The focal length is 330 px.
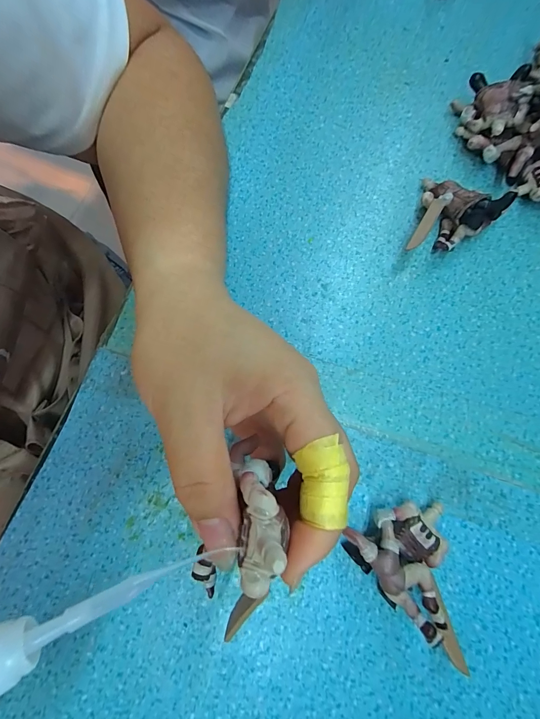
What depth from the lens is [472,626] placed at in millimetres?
196

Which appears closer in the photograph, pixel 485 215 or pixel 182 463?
pixel 182 463

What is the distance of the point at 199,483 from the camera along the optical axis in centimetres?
11.5

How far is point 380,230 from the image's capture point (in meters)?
0.252

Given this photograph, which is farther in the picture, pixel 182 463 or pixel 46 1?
pixel 46 1

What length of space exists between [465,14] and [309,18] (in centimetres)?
14.6

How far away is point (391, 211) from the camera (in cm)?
25.6

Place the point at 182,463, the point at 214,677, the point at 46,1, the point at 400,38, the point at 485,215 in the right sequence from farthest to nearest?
1. the point at 400,38
2. the point at 485,215
3. the point at 214,677
4. the point at 46,1
5. the point at 182,463

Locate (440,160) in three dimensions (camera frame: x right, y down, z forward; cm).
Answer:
(13.8, -16.3, 26.9)

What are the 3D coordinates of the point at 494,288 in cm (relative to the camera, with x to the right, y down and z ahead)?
(16.1, -5.2, 24.4)

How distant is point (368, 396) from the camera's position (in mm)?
223

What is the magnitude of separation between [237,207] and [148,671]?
296 mm

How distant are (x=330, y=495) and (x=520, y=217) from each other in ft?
0.895

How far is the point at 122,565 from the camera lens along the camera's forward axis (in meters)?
0.194

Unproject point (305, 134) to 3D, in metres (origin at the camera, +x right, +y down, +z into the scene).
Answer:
(0.029, -0.187, 0.270)

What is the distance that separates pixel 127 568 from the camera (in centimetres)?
19.4

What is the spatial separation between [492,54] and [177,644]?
0.527 metres

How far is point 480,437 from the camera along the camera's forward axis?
22.1cm

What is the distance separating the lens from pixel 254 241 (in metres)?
0.246

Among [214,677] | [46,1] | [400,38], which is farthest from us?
[400,38]

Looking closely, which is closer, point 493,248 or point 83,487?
point 83,487

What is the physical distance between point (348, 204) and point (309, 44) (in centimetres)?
17.1

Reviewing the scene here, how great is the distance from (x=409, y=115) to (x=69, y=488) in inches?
14.95
